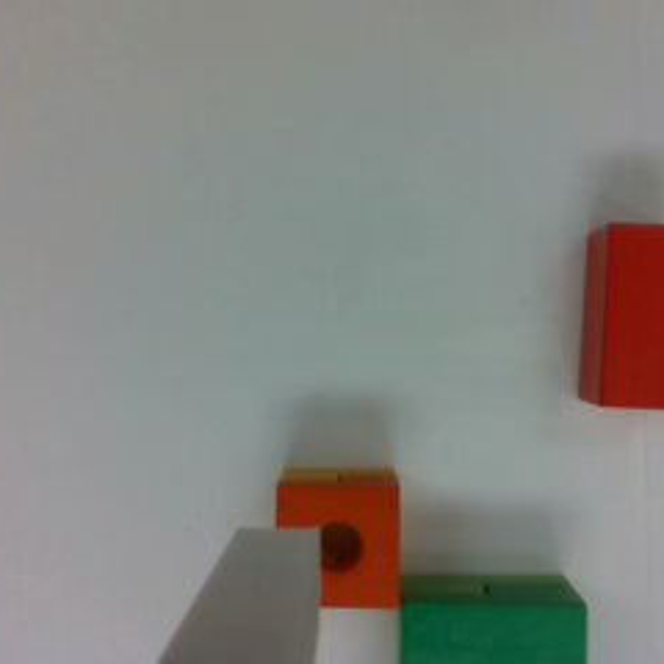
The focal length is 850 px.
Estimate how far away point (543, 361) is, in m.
0.297
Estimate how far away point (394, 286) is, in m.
0.297
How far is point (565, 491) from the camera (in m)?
0.297
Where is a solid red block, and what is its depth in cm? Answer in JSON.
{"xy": [637, 341], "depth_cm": 27.1}
